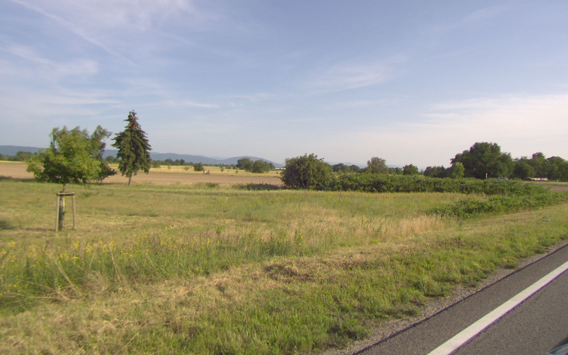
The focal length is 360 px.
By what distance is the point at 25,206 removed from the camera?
20.6m

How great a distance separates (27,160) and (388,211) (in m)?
17.0

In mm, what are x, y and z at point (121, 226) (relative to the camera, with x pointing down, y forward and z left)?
(1881, 14195, 6520)

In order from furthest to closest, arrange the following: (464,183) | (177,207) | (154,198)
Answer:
1. (464,183)
2. (154,198)
3. (177,207)

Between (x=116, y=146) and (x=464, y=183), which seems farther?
(x=116, y=146)

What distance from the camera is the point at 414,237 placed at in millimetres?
10628

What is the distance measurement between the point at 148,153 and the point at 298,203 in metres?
31.9

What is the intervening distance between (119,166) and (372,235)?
1635 inches

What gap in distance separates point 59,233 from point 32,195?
16979 millimetres

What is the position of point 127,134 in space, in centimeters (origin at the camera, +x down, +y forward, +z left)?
(-533, 4591, 2035)

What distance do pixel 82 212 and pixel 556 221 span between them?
21.1 m

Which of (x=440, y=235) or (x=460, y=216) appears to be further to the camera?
(x=460, y=216)

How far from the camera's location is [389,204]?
23387 mm

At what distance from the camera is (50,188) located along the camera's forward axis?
3247 centimetres

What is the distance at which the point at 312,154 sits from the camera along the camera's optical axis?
137ft

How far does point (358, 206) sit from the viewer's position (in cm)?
2217

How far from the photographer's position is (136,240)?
11736mm

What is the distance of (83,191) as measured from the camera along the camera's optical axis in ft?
98.4

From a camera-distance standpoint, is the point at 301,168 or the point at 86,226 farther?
the point at 301,168

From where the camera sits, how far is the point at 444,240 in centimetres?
899

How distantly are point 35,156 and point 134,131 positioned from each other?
36.0 meters

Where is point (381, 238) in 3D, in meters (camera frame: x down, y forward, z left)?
(1.79, 11.24, -2.98)

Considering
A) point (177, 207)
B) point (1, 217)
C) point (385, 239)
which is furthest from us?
point (177, 207)
